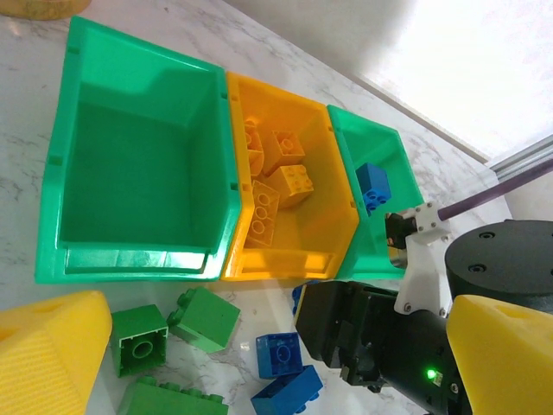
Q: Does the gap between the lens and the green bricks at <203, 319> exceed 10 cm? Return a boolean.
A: True
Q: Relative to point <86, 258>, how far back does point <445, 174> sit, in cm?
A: 43.1 cm.
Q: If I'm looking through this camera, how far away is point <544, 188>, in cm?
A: 75.0 cm.
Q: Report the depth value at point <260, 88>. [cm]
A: 31.8 cm.
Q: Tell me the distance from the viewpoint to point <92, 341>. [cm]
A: 8.8 cm.
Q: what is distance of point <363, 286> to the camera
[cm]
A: 23.3 cm.
